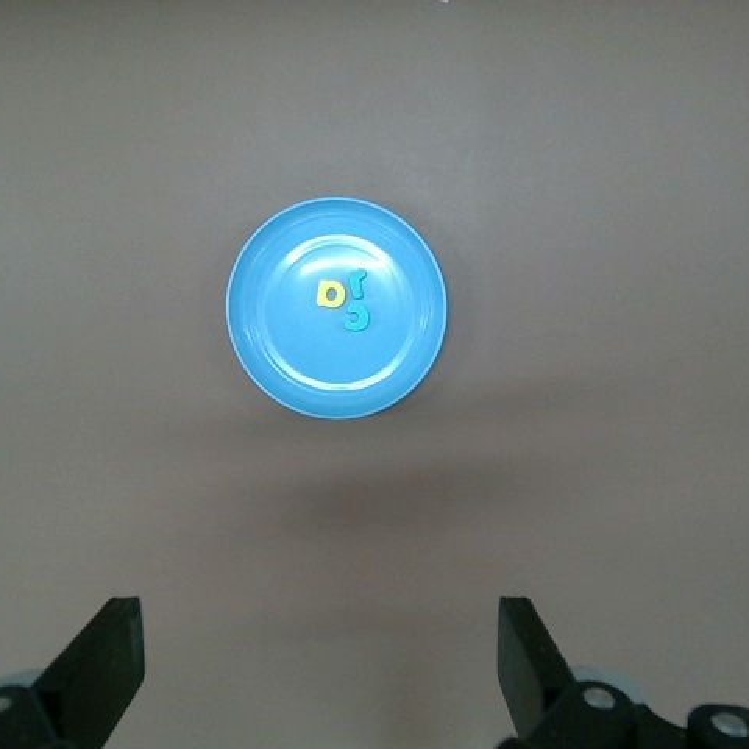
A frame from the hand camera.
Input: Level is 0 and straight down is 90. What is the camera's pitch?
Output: 81 deg
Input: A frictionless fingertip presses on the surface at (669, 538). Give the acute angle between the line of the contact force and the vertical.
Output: 0 deg
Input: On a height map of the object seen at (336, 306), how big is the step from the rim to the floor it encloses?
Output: 19 mm
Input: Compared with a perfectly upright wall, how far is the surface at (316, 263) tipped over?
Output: 89 deg
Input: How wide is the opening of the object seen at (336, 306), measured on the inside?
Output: 187 mm
